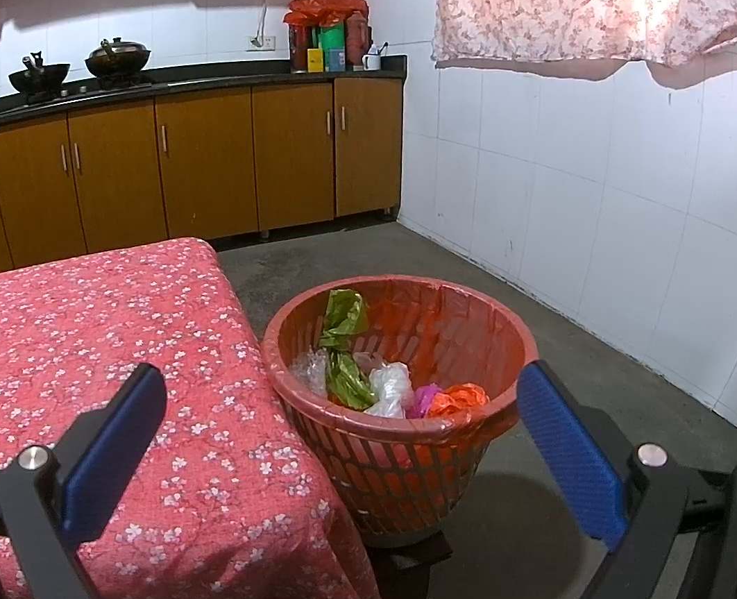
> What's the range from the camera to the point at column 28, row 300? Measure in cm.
Somewhere near 45.9 cm.
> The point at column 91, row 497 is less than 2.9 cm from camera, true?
no
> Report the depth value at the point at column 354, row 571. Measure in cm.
Estimated at 32.8 cm.
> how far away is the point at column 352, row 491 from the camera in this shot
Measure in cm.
The camera is 40.6 cm from the point at column 352, row 491.
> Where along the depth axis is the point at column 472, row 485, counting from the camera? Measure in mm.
That's 826 mm.
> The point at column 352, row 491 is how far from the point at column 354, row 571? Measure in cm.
Roughly 9.3 cm.
